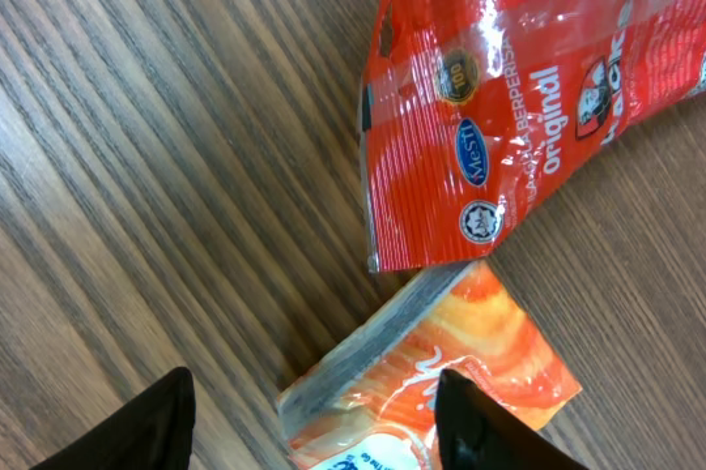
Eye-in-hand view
Where does the packet near (509,82) sit, left or right, with respect to the gripper?
Answer:
Right
How much farther forward along the gripper's pointing direction is the packet near (509,82) than the fingertips?
Answer:
0.027 m
The packet near (509,82): how far above or below the gripper axis, as the wrist camera sees it?
Answer:
Up by 0.063 m
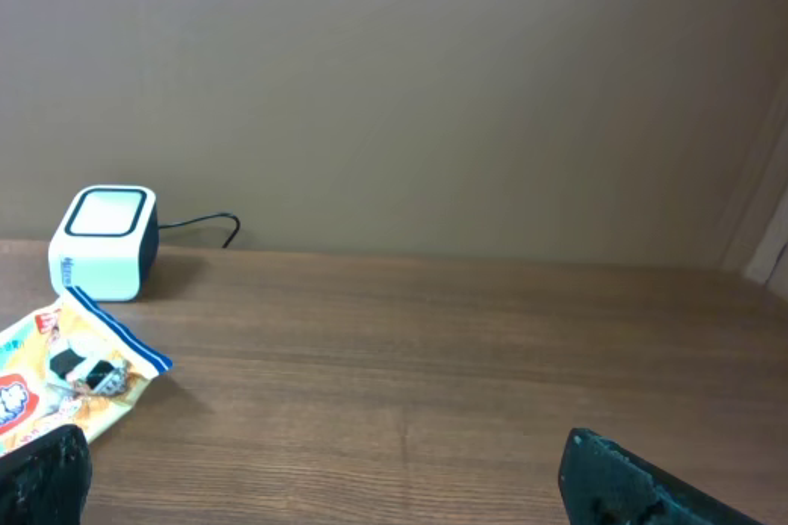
Where does the packet near (62,371) sit, left or right, with respect to the gripper?
Answer:
Left
How much farther forward along the gripper's pointing direction is the packet near (62,371) than the fingertips?
Answer:
0.203 m
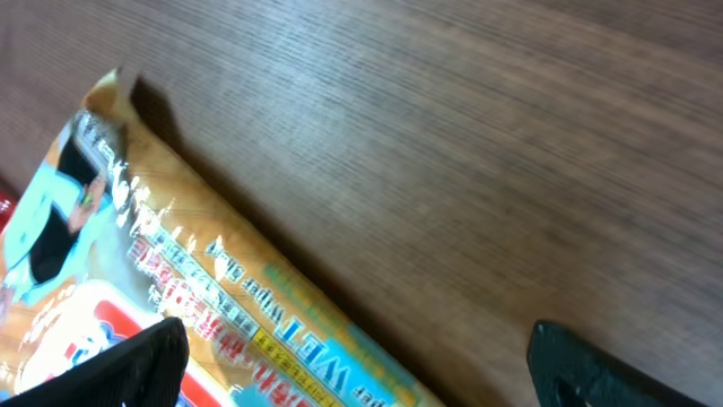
Where does the packet near (131,250) sit, left or right, with respect to the gripper?
Answer:
Left
How much farther forward along the gripper's pointing direction is the packet near (131,250) than the fingertips?
Answer:
0.020 m
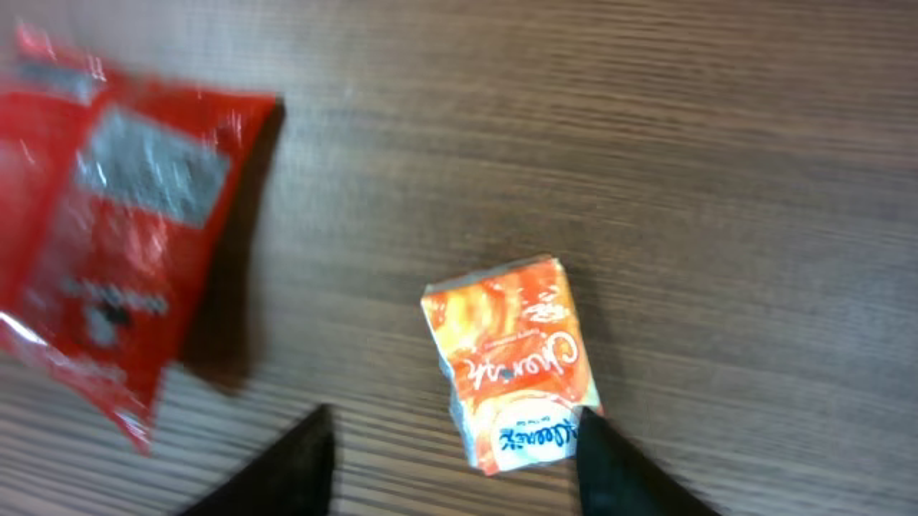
Where does the orange packet near (498,310) sit, left or right, with respect to the gripper?
Answer:
Right
How much farther forward along the gripper's pointing direction is the orange packet near (498,310) than the fingertips?
Answer:
0.062 m
